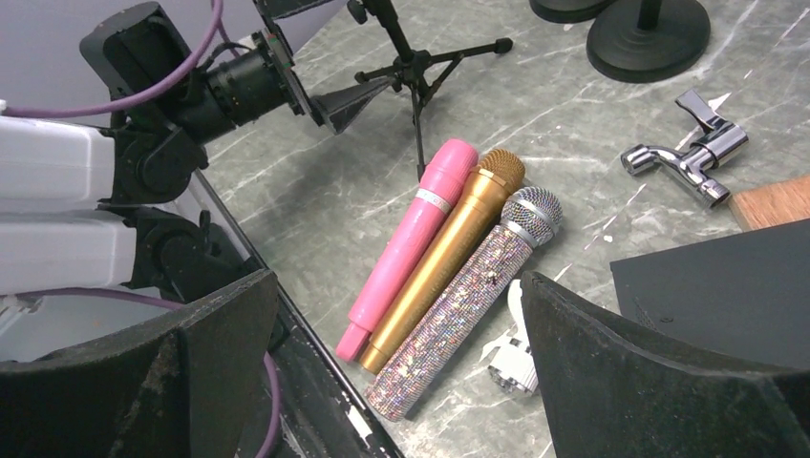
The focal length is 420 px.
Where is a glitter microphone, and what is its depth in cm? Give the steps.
Position in the image: (524, 231)
Edges: (384, 415), (549, 192)
Span in the image = √((549 − 384)² + (415 − 192)²) = 277 px
Real span ≈ 22.9 cm
Distance from the camera = focal length × real span ÷ span in the image = 420 × 22.9 ÷ 277 = 34.7 cm
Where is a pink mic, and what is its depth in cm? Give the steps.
Position in the image: (451, 164)
Edges: (348, 359), (464, 142)
Span in the image = √((464 − 348)² + (359 − 142)²) = 246 px
Real span ≈ 23.1 cm
Distance from the camera = focal length × real span ÷ span in the image = 420 × 23.1 ÷ 246 = 39.4 cm
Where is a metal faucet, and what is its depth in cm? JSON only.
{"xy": [715, 147], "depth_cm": 33.3}
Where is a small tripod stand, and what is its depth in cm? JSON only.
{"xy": [415, 61], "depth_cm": 42.8}
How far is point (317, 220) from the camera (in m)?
0.479
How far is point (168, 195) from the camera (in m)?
0.355
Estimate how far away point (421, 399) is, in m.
0.359
